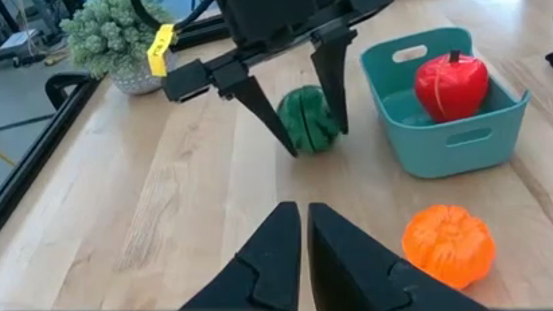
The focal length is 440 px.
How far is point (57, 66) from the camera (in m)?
3.859
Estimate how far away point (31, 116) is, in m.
3.086
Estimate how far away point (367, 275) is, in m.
0.069
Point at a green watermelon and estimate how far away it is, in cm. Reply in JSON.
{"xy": [311, 120], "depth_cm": 36.9}
